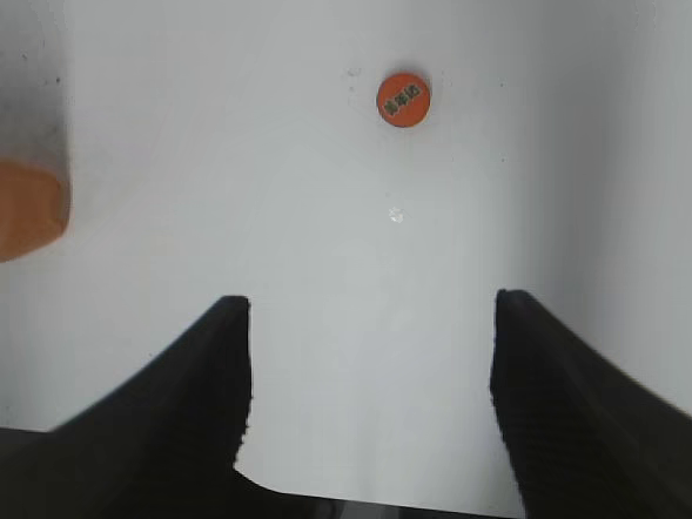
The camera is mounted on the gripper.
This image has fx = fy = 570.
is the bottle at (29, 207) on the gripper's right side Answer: no
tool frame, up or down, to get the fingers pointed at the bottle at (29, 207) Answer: down
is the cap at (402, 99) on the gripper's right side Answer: yes
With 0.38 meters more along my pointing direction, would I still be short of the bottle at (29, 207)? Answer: no
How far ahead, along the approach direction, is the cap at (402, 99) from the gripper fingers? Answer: 19.7 centimeters
